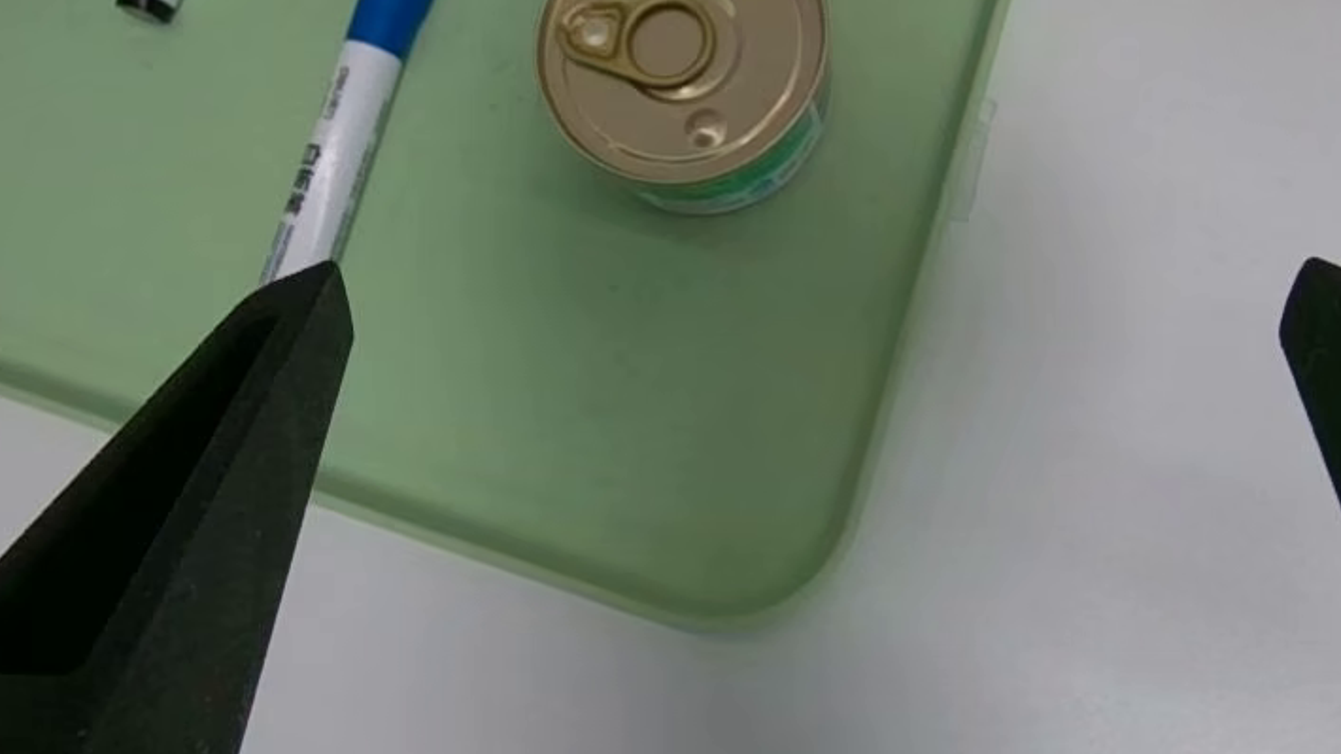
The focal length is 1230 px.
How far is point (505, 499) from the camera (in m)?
0.30
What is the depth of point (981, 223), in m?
0.29
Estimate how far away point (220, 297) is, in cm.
32.4
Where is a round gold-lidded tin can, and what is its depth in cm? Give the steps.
Location: (684, 55)
Edges: (537, 57), (826, 57)
Apparent span = 826 − 537 = 289 px
Actual span ≈ 6.5 cm
Distance from the camera = focal length × actual span / apparent span = 1230 × 6.5 / 289 = 27.7 cm
